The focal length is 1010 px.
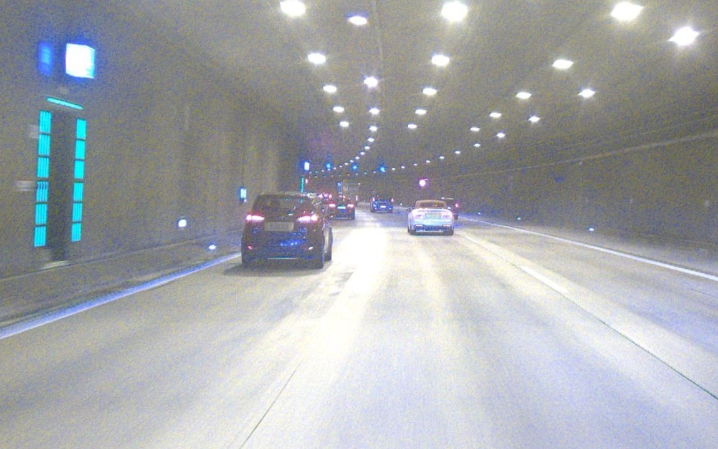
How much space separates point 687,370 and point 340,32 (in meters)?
16.1

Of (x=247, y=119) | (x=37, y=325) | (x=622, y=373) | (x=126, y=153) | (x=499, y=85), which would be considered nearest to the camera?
(x=622, y=373)

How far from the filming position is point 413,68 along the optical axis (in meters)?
29.4

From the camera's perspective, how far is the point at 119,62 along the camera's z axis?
68.5 feet

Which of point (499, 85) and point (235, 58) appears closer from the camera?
point (235, 58)

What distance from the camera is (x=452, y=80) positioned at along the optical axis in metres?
31.7

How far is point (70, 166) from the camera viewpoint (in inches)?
729

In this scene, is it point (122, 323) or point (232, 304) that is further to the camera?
point (232, 304)

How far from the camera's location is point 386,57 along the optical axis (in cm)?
2743

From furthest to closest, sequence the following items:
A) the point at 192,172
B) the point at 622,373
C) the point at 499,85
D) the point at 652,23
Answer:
the point at 499,85 → the point at 192,172 → the point at 652,23 → the point at 622,373

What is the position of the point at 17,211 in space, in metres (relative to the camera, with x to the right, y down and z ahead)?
(-5.19, -0.20, 15.99)

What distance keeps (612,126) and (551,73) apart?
18681 mm

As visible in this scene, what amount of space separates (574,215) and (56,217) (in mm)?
40164

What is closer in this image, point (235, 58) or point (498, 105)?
point (235, 58)

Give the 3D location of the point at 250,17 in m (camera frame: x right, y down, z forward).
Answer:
(-2.37, -4.34, 22.34)

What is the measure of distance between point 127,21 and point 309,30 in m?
4.66

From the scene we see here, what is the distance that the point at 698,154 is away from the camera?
33.9 m

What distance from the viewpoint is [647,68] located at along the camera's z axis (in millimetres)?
26224

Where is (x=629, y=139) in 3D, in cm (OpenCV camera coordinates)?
(1148, -343, 4179)

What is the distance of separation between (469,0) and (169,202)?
10633mm

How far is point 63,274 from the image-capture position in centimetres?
1780

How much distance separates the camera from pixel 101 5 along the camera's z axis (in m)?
18.8

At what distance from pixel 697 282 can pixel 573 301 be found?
479cm
